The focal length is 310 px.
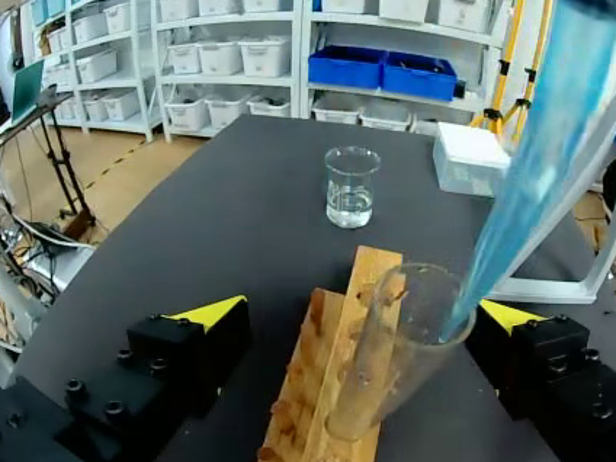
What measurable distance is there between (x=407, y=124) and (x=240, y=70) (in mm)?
1188

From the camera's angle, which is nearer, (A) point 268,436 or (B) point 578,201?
(A) point 268,436

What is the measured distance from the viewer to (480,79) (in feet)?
5.670

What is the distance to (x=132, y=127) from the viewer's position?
7.689ft

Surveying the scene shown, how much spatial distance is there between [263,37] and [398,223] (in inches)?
83.54

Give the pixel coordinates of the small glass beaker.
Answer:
[350,188]

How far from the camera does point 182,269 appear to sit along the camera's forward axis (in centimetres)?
33.3

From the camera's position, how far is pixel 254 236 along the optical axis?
373 mm

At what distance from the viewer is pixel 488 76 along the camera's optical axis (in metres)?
1.628

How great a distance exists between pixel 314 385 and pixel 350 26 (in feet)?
7.393

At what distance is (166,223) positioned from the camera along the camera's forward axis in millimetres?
391

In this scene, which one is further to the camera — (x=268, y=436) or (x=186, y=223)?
(x=186, y=223)

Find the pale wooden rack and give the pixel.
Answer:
(311, 449)

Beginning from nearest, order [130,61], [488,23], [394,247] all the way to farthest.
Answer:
1. [394,247]
2. [488,23]
3. [130,61]

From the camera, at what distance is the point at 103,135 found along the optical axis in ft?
8.266

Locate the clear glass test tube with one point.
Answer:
(391, 355)

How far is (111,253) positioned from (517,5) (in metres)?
1.771

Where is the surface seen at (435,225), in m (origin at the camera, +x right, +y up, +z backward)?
(0.165, 0.005, -0.376)

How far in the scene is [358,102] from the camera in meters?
1.906

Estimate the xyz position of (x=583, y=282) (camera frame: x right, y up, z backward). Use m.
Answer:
(0.322, -0.076, -0.254)
